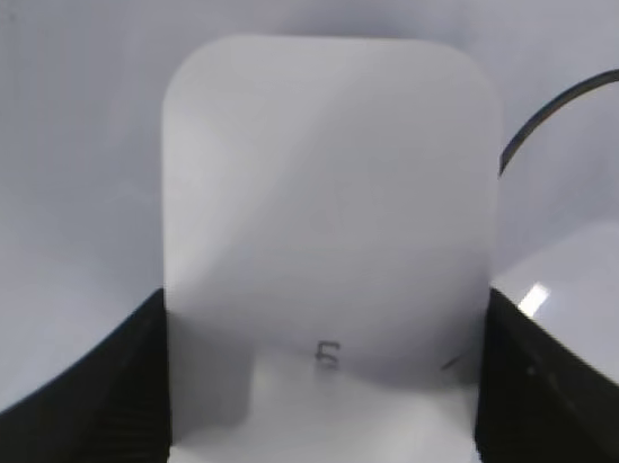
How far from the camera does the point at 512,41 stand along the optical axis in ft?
0.44

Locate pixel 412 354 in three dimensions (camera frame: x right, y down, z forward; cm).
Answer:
(2.0, 2.4, 10.8)

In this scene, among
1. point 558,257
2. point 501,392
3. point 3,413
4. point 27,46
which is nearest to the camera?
point 3,413

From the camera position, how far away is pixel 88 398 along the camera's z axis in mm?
79

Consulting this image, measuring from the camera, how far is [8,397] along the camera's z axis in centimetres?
15.2

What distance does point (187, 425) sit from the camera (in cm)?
11.3

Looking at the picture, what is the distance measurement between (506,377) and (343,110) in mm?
54

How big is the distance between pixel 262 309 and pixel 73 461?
4.5 cm

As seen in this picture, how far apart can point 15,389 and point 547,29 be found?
0.17 metres

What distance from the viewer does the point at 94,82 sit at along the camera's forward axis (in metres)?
0.13

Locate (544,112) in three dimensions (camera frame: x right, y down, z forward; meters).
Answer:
(0.060, -0.031, 0.140)

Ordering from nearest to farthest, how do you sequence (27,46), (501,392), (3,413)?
(3,413) < (501,392) < (27,46)

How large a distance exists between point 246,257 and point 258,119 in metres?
0.03

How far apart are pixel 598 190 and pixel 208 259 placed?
108mm

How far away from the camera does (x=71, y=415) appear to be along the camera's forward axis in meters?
0.07

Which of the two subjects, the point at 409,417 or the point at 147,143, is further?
the point at 147,143

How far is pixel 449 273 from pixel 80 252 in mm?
92

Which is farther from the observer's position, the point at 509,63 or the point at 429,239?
the point at 509,63

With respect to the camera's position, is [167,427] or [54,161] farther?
[54,161]

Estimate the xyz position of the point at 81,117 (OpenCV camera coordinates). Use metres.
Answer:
(-0.053, -0.027, 0.131)

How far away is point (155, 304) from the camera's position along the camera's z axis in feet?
0.35

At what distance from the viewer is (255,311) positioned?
0.11 m

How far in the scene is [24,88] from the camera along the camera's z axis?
0.420ft
